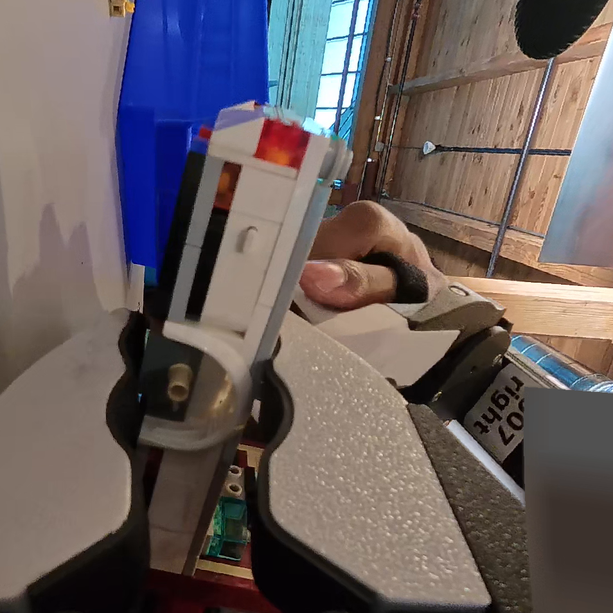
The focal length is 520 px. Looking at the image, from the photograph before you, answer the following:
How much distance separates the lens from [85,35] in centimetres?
23.0

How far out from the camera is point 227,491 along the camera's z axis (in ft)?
0.490

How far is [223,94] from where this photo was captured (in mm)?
367

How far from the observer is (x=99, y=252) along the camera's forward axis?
0.298 meters

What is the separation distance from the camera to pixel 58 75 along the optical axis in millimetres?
186

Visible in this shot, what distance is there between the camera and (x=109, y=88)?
30.7cm

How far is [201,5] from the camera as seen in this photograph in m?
0.415
